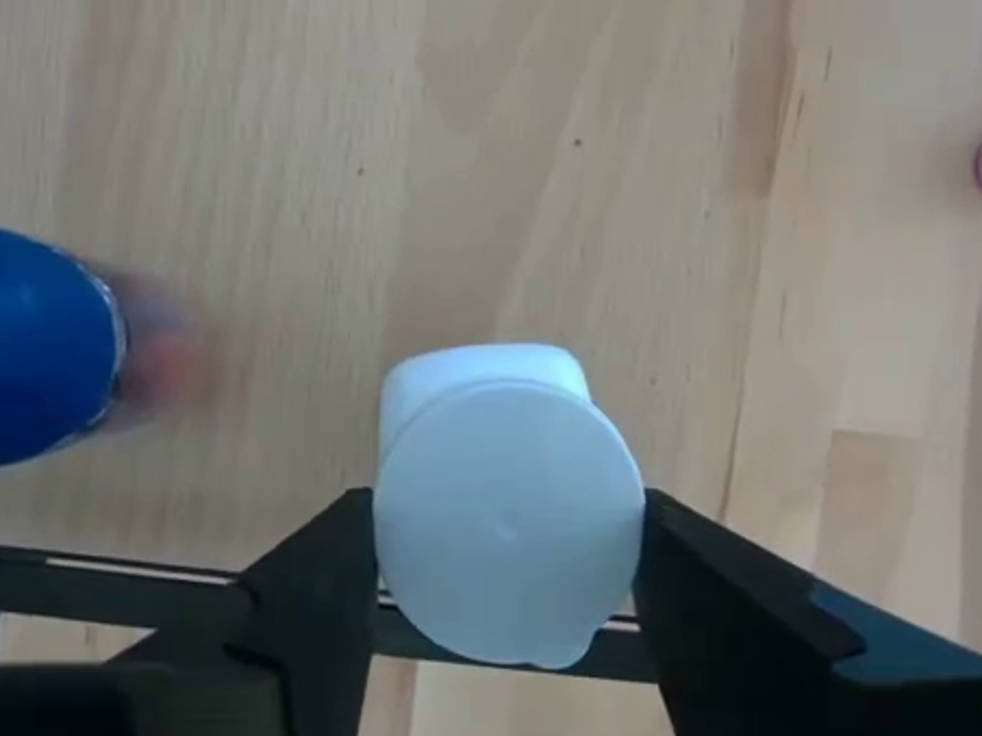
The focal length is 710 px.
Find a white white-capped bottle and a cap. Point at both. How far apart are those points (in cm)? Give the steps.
White white-capped bottle: pixel (505, 511), depth ≈ 9.5 cm
Cap: pixel (624, 569), depth ≈ 9.7 cm
Difference in the image plane ≈ 1.9 cm
Depth difference = 9.7 - 9.5 = 0.2 cm
Straight-line distance = √(difference in the image plane² + depth difference²) = √(1.9² + 0.2²) = 1.9 cm
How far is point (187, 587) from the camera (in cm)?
16.8
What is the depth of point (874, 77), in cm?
32.9
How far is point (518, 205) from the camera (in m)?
0.176
